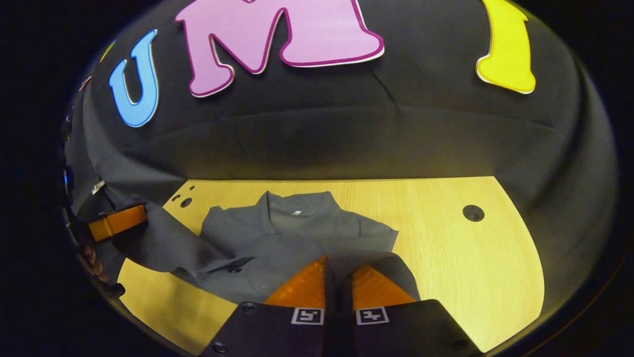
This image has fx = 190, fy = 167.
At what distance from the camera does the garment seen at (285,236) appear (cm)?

It's roughly 35.8 cm from the lens.

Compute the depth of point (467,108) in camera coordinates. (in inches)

Somewhere near 9.1 in.

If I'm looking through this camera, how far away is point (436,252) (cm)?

The depth is 26.6 cm.

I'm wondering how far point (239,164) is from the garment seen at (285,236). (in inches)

Roughly 10.8 in in a straight line.

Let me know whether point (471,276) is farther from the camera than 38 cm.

No

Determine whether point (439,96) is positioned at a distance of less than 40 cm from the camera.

Yes

